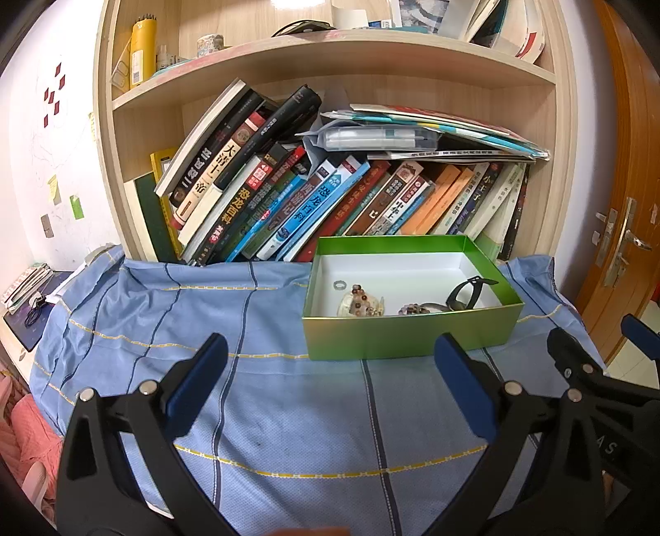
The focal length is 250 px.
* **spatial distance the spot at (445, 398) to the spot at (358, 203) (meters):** 0.32
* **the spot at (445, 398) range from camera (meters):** 0.24
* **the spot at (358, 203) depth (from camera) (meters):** 0.41
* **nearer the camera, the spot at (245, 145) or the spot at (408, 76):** spot at (245, 145)
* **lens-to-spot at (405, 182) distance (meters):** 0.38
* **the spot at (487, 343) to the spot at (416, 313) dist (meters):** 0.12
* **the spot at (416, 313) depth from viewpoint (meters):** 0.35
